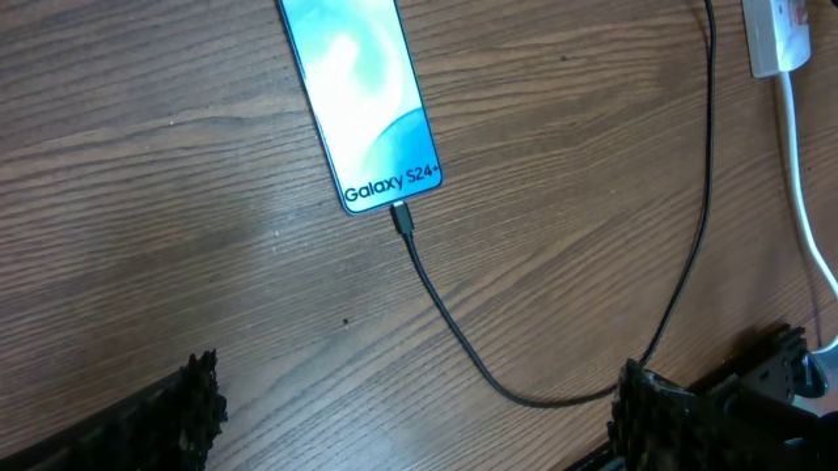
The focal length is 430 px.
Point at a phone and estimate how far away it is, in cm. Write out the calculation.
Location: (345, 32)
Edges: (312, 108), (415, 77)
Size in the image = √((415 - 312)² + (108 - 77)²) = 108 px
Real size ≈ 7.3 cm
Depth = focal length · real size / size in the image = 430 · 7.3 / 108 = 29.1 cm
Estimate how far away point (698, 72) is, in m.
0.407
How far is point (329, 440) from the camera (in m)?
0.299
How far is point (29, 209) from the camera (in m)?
0.225
